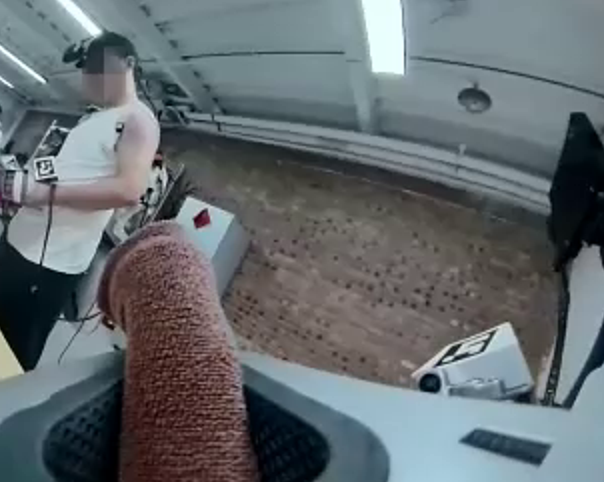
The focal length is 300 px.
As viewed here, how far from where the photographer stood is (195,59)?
2.646m

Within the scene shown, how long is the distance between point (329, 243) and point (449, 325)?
1146 millimetres

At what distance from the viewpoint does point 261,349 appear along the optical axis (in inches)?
100.05

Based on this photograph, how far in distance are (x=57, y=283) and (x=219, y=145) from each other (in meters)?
3.032

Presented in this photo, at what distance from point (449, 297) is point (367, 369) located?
81.9cm

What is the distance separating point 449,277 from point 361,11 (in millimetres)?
1980

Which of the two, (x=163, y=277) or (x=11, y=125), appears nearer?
(x=163, y=277)

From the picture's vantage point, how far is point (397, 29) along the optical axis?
1420mm

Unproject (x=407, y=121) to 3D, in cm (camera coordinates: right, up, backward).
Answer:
(96.1, 100.5, -266.0)

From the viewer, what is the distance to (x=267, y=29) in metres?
2.117

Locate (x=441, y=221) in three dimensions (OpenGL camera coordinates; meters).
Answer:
(1.172, 0.147, -2.665)

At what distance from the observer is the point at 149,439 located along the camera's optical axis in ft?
0.204

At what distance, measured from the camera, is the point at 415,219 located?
8.898 ft

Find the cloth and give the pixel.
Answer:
(185, 437)

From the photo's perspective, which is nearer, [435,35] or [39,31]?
[435,35]

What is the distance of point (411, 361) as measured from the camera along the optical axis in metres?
2.353

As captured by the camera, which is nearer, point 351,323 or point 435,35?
point 435,35

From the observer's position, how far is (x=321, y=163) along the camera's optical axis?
3047 mm
